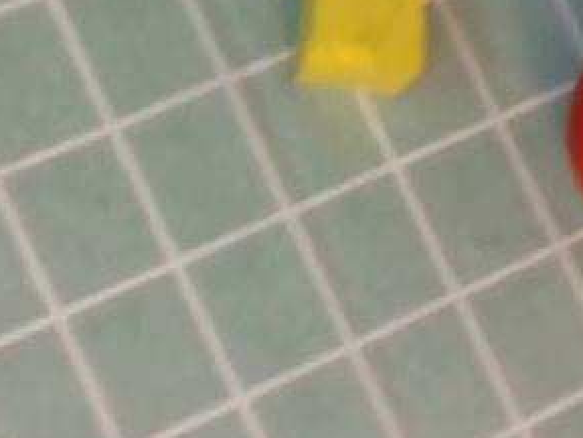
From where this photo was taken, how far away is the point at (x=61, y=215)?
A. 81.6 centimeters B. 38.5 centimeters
B
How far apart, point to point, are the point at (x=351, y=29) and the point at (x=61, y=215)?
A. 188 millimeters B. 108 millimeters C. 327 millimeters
B
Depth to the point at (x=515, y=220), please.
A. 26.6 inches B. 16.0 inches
B
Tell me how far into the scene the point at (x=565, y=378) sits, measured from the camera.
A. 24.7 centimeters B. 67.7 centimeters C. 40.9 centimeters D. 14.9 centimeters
C
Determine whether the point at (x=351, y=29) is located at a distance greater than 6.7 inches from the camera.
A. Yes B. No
A
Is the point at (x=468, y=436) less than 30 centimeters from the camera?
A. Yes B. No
B
